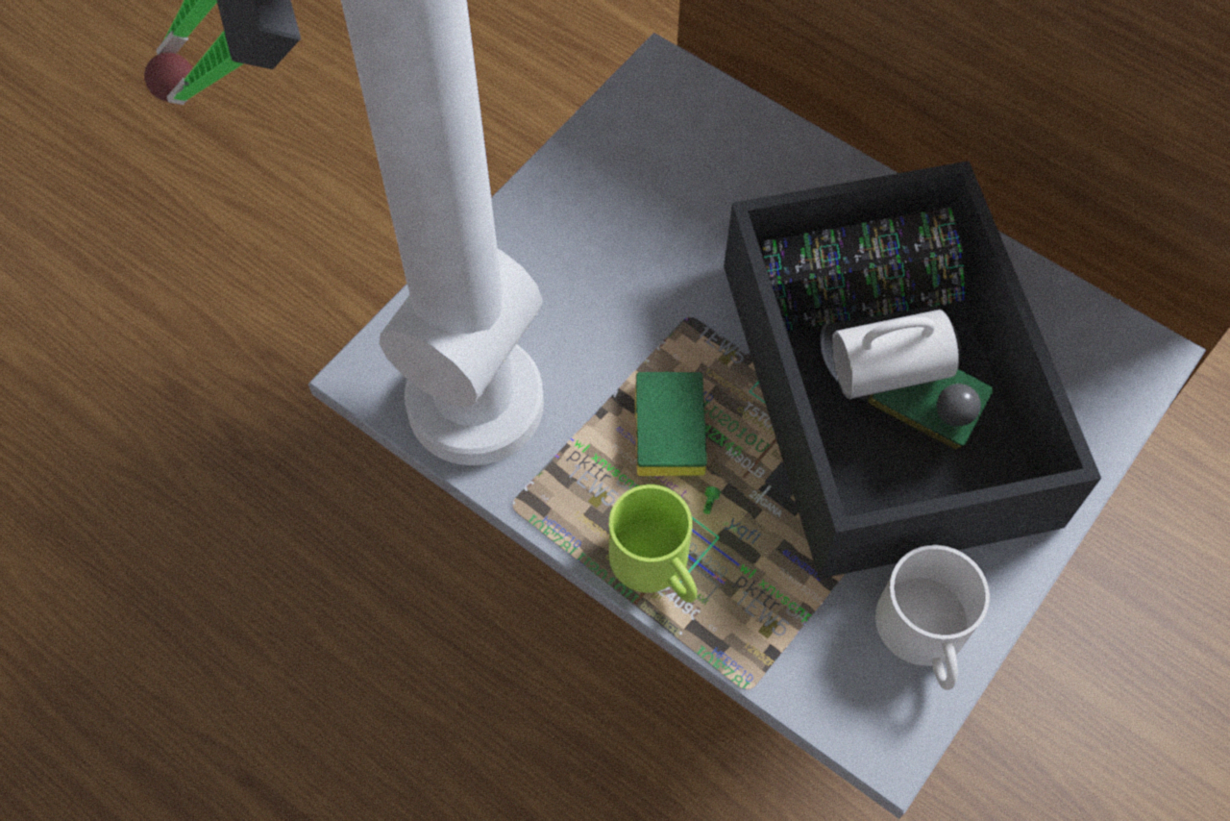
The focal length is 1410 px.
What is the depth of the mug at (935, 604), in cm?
135.2
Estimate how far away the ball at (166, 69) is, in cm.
122.6
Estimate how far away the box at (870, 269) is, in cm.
141.0
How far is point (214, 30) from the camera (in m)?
2.83
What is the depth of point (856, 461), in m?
1.46
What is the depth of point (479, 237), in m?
1.18
